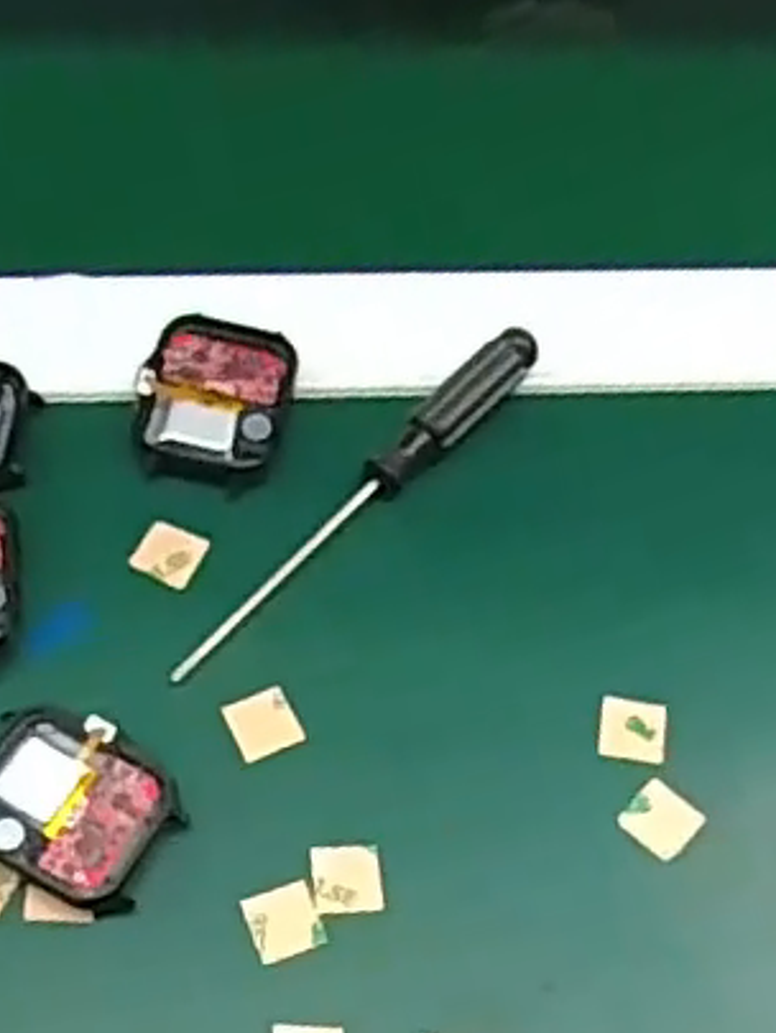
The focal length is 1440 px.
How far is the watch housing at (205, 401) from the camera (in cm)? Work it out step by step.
Edge pixels: (218, 319), (218, 484)
True span parallel to the image plane ≈ 4.3 cm
Span in pixels = 484 - 319 = 165 px
Distance from the camera = focal length · true span / span in pixels = 1440 · 4.3 / 165 = 37.5 cm
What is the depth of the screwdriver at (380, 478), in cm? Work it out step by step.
Edge pixels: (170, 676), (532, 335)
True span parallel to the image plane ≈ 12.5 cm
Span in pixels = √((532 - 170)² + (676 - 335)²) = 497 px
Distance from the camera = focal length · true span / span in pixels = 1440 · 12.5 / 497 = 36.2 cm
